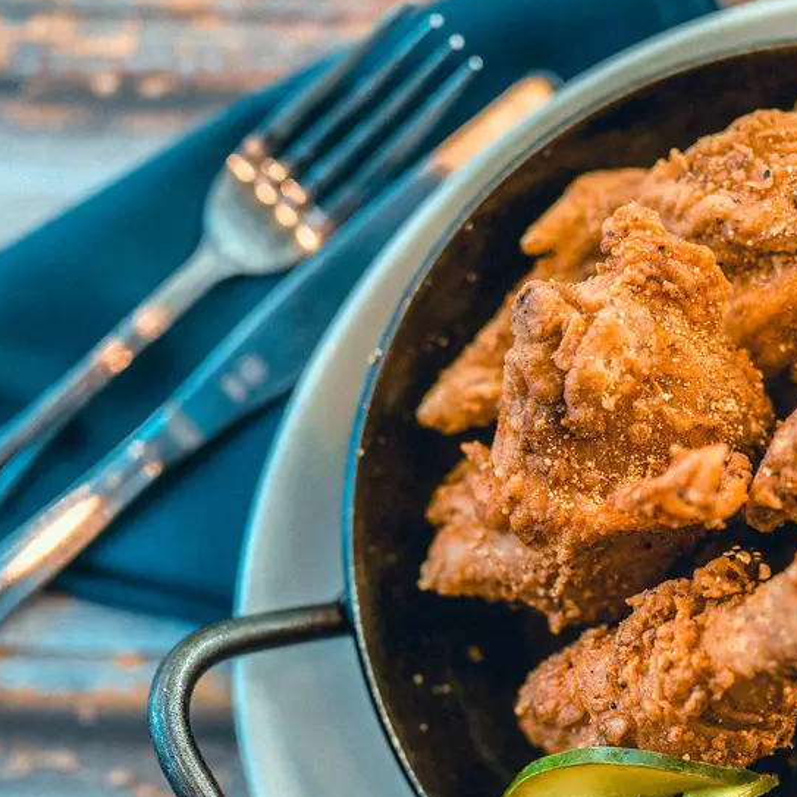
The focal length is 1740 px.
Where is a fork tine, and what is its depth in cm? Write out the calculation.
Position in the image: (401, 146)
Endpoints: (330, 222), (480, 59)
Apparent size = √((480 − 330)² + (222 − 59)²) = 222 px
True size ≈ 5.0 cm
Depth = focal length × true size / apparent size = 1740 × 5.0 / 222 = 39.2 cm
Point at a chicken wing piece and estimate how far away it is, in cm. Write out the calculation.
Position in the image: (603, 435)
Endpoints: (515, 599), (703, 250)
Apparent size = √((703 − 515)² + (599 − 250)²) = 396 px
True size ≈ 6.7 cm
Depth = focal length × true size / apparent size = 1740 × 6.7 / 396 = 29.4 cm
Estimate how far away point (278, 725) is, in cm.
36.4
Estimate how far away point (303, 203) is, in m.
0.399
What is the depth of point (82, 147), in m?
0.432
